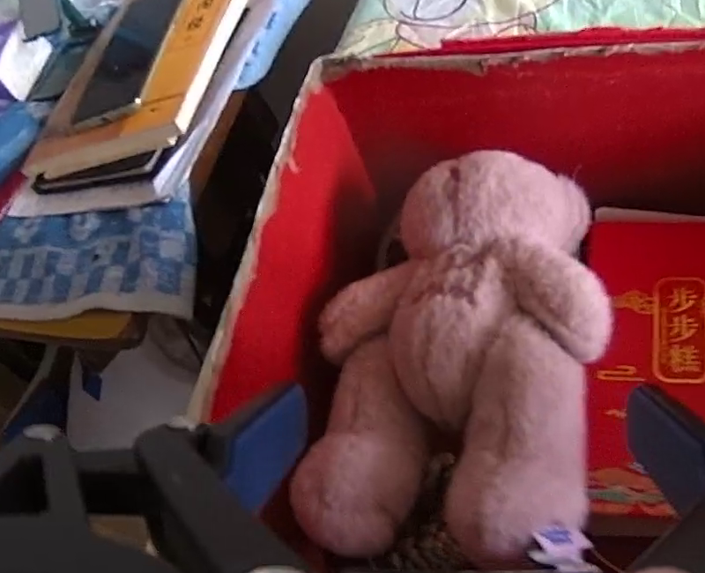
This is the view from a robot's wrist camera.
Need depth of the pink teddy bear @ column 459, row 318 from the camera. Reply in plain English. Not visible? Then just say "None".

Estimated at 198 mm.

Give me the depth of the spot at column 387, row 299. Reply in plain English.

The camera is 222 mm from the spot at column 387, row 299.

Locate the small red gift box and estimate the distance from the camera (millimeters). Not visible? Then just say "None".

column 688, row 318, 227 mm

